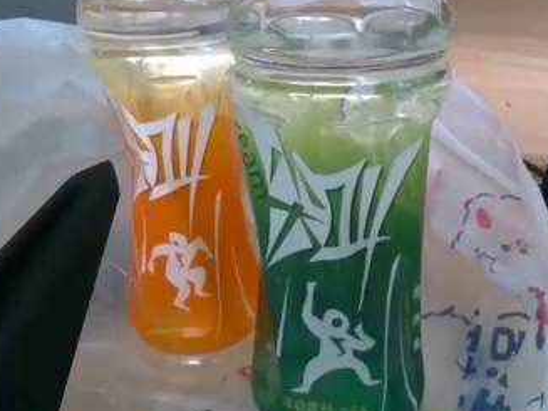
The depth of the point at (468,81) is four hundred seventy-nine millimetres.
Seen from the camera, the point at (98,7) lies at a depth of two hundred one millimetres.
For the point at (392,249) versus the point at (77,123), closer to the camera is the point at (392,249).
As the crow flies, the point at (392,249) to the point at (98,7) is one hundred thirty-six millimetres.
